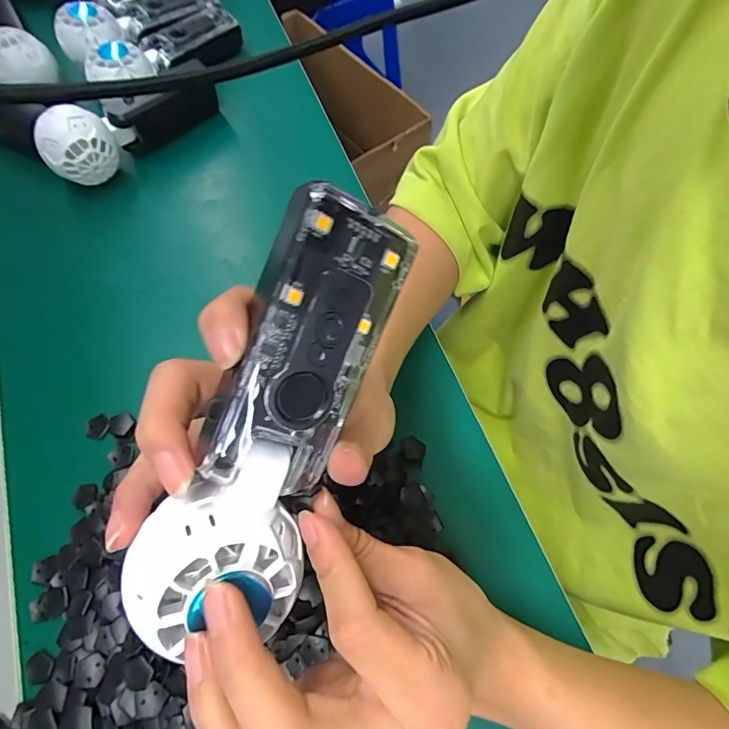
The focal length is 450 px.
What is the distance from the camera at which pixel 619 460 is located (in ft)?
0.911

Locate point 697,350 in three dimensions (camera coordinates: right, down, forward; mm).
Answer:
(160, -6, 212)

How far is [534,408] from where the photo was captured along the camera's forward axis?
40.8 centimetres

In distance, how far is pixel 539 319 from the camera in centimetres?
35.4

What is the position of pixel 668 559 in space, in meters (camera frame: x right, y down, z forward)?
(0.204, 0.132, 0.291)

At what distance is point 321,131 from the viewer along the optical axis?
2.100 feet

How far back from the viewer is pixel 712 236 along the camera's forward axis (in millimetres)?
199

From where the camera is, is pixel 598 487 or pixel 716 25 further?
pixel 598 487

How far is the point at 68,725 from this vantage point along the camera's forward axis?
266 millimetres

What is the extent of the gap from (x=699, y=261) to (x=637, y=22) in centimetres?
12.0

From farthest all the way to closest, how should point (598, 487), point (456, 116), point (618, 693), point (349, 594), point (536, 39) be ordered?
point (456, 116)
point (598, 487)
point (536, 39)
point (618, 693)
point (349, 594)

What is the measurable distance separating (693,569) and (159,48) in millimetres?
651

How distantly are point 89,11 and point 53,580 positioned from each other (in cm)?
54.1

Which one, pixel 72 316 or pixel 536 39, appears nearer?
pixel 536 39

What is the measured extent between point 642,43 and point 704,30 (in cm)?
3.0

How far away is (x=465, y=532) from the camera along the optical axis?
30.8 centimetres

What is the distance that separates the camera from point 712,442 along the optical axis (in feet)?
0.695

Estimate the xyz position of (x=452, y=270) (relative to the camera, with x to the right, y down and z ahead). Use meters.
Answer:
(0.070, -0.074, 0.359)

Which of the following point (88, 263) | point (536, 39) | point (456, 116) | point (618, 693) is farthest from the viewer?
point (88, 263)

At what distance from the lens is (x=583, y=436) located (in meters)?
0.328

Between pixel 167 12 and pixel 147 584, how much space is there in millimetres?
608

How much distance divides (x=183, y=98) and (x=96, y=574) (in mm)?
434
